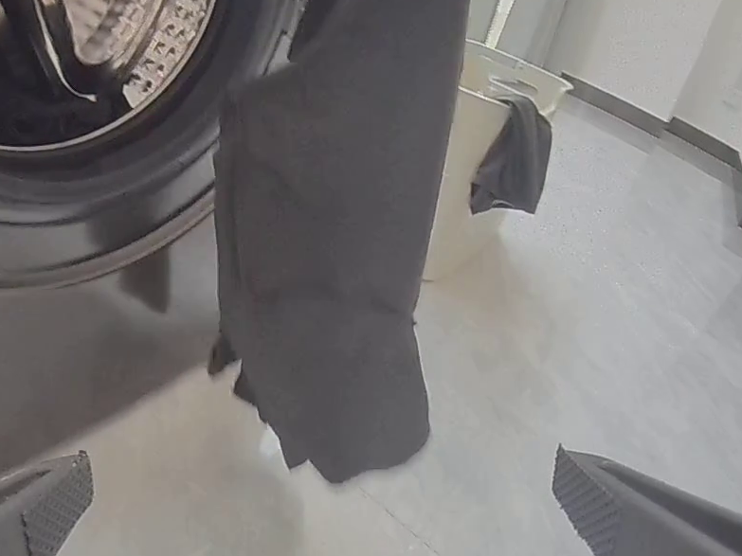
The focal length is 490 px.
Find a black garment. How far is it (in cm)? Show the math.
Location: (512, 176)
Edge pixels: (502, 208), (527, 97)
Apparent span = sqrt((527 - 502)**2 + (208 - 97)**2) = 114 px
Physical span ~ 16.4 cm
Distance = focal length * physical span / apparent span = 490 * 16.4 / 114 = 70.5 cm
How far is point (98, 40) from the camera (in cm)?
59.7
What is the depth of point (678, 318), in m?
0.872
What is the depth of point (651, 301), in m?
0.902
